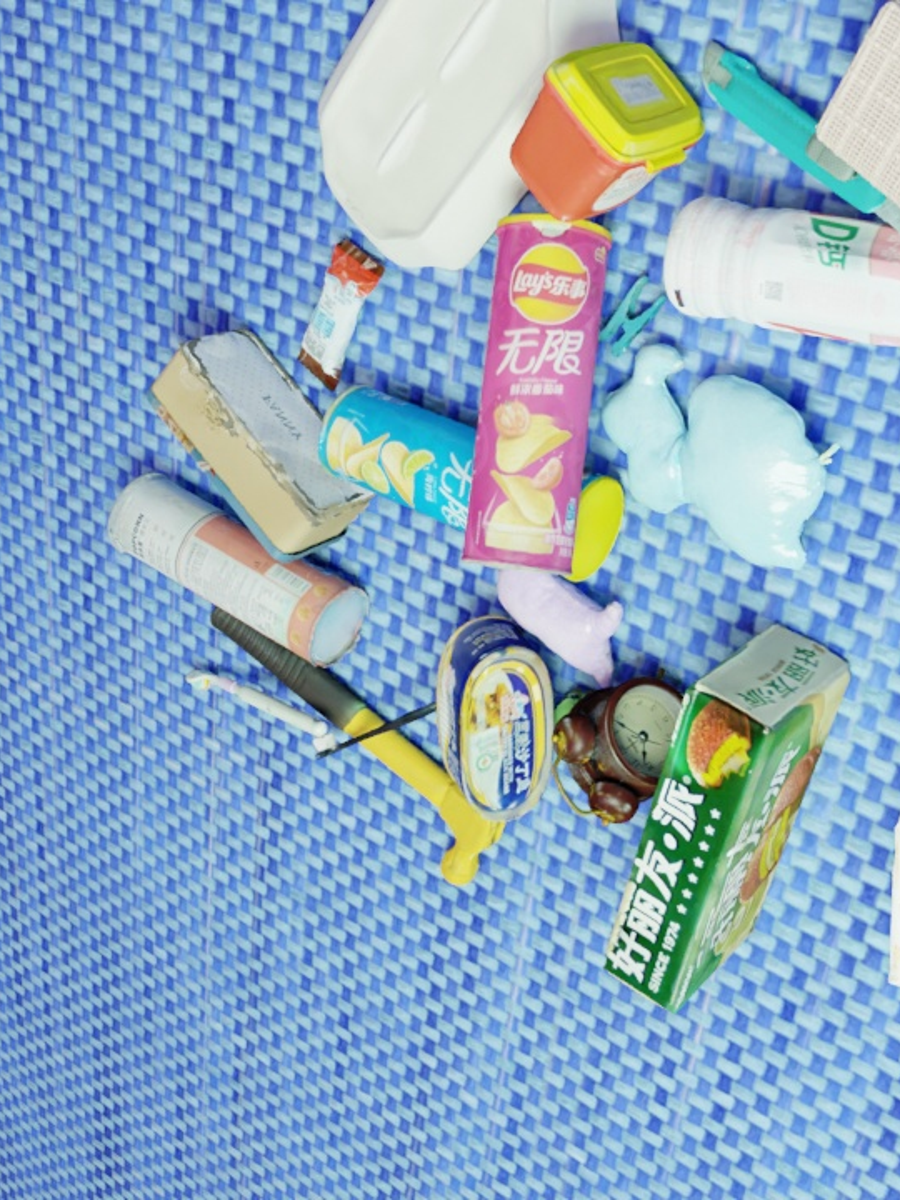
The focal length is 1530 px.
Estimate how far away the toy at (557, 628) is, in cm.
104.8
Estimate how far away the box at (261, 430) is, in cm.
111.8
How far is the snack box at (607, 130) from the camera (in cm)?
87.9
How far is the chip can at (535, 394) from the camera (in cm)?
93.1
